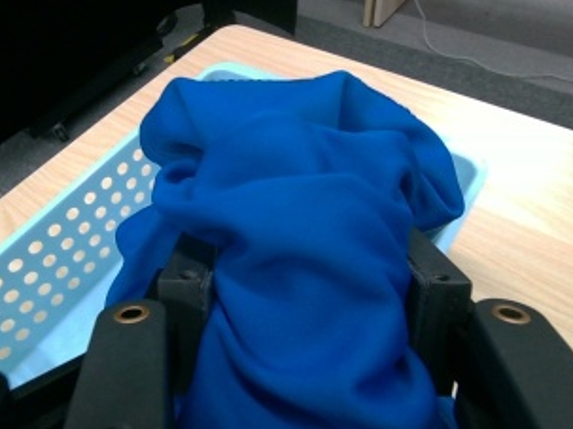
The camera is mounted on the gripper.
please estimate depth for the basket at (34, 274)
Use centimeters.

24.8 cm.

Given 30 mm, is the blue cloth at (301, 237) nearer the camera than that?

No.

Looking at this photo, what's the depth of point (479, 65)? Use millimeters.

1566 mm.

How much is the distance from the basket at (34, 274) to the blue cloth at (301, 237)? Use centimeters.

24.4 cm.

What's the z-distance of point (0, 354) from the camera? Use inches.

9.8 in.

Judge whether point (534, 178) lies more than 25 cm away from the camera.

Yes.

